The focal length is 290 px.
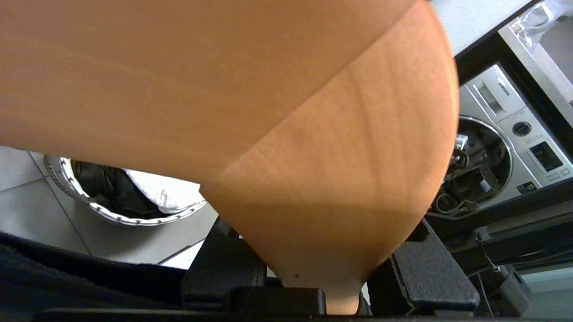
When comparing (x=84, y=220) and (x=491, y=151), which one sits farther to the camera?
(x=491, y=151)

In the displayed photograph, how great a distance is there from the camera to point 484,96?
1.264m

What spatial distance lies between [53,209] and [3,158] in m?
0.199

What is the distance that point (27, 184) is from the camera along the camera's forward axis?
786 millimetres

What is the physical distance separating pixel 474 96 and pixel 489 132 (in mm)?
170

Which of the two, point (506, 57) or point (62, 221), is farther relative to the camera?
point (506, 57)

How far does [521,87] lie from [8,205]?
1.867 metres

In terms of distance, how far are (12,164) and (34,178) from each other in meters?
0.065

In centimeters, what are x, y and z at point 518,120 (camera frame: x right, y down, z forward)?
(95.0, -17.3, 123.4)

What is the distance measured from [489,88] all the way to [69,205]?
1.581 metres

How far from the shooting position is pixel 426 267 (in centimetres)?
8.3

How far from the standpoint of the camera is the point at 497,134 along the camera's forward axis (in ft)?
4.147

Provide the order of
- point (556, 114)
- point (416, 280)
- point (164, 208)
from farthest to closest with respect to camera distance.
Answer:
point (556, 114)
point (164, 208)
point (416, 280)

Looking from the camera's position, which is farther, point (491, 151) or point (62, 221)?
point (491, 151)

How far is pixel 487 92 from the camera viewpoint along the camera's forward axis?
1260 millimetres

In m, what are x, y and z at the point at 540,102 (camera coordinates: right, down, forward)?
(1.081, -0.254, 1.280)

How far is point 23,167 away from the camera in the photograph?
0.800 m

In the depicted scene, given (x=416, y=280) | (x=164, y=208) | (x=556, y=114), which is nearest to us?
(x=416, y=280)

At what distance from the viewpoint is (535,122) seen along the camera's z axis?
1217 millimetres

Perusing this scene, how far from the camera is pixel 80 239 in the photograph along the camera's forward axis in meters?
0.787

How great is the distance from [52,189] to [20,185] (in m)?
0.069

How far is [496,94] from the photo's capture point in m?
1.252

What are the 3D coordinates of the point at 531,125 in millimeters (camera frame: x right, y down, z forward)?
(995, -149, 1221)
